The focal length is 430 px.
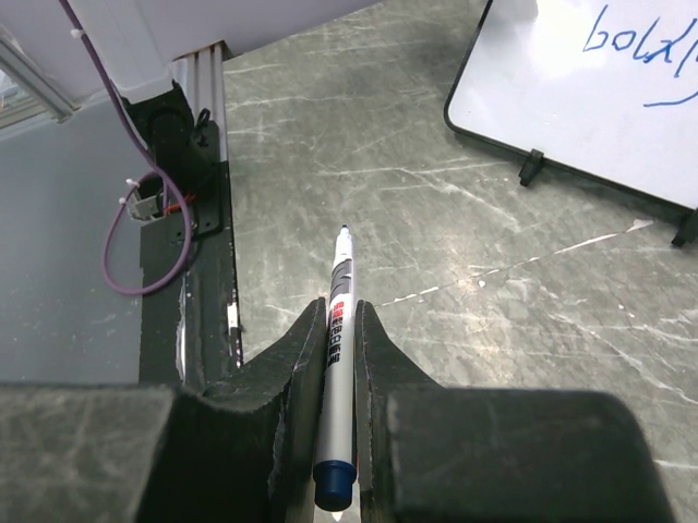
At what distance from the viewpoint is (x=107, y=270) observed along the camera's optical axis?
0.546 m

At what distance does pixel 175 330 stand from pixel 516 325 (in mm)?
360

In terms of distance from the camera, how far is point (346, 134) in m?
0.560

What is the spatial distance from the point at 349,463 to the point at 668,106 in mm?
439

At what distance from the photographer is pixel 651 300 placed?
375 millimetres

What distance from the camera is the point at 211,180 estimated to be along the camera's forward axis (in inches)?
22.22

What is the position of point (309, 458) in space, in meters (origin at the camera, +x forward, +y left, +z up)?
(0.096, 0.011, -0.045)

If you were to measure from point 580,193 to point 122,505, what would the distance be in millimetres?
487

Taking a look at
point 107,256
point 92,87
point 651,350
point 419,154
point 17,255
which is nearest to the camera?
point 651,350

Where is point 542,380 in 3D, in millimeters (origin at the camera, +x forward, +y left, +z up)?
(367, -159, -105)

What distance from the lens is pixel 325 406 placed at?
4.33 inches

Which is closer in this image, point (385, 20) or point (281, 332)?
point (281, 332)

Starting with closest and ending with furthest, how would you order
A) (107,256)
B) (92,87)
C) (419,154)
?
1. (419,154)
2. (107,256)
3. (92,87)

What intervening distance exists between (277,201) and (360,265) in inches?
5.85

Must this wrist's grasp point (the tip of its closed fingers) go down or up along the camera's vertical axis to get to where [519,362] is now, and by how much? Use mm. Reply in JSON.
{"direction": "down", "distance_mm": 73}

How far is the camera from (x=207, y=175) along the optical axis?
560mm

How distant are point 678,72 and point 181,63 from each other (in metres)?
0.706

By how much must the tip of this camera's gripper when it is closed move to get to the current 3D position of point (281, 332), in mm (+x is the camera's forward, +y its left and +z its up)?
(300, 73, -59)

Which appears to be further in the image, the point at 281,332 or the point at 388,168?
the point at 388,168

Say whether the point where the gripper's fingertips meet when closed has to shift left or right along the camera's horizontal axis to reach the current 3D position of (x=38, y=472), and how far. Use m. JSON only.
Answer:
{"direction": "left", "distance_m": 0.017}

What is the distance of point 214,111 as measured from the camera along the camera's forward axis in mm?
649

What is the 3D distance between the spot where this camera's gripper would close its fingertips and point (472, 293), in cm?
29.4

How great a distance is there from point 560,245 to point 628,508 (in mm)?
431

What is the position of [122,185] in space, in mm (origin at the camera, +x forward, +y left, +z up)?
(617, 339, 107)

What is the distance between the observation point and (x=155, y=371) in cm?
45.8

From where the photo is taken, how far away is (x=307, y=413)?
0.091 metres

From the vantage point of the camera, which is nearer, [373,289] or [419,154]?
[373,289]
